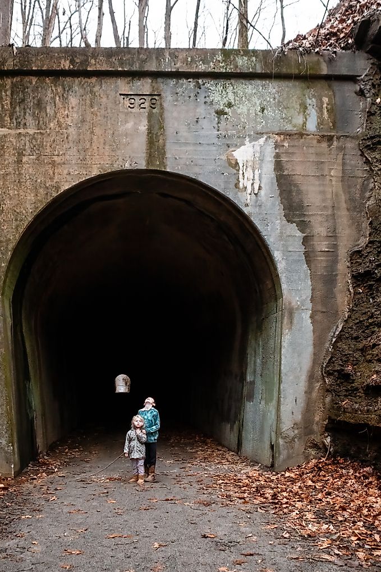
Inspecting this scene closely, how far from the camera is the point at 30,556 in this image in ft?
16.8

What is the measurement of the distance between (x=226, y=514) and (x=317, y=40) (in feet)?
25.7

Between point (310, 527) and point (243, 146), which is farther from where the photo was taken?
point (243, 146)

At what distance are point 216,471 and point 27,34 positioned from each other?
20282 mm

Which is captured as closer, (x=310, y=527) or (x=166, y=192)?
(x=310, y=527)

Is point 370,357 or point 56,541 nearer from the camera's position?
point 56,541

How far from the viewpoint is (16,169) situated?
8.69 meters

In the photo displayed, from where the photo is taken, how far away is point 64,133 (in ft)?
28.9

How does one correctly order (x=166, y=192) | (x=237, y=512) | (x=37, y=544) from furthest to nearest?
(x=166, y=192), (x=237, y=512), (x=37, y=544)

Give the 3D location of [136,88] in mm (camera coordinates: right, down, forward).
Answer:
(-860, -3151, 8916)

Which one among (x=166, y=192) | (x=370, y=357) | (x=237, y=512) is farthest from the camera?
(x=166, y=192)

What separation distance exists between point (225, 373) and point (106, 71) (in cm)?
635

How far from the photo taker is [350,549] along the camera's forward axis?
5073 mm

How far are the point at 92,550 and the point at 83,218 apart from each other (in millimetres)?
6024

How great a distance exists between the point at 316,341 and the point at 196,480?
9.09ft

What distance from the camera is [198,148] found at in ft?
28.9

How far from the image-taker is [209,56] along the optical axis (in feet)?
29.3

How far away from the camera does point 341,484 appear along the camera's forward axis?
23.7 ft

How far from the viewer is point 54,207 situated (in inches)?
351

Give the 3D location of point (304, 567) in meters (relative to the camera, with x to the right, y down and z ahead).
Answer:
(0.95, 2.35, 4.74)

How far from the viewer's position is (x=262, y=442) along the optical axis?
9.00 meters

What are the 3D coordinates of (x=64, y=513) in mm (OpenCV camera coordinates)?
(-1479, 2658, 6655)

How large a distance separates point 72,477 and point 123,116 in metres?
5.71
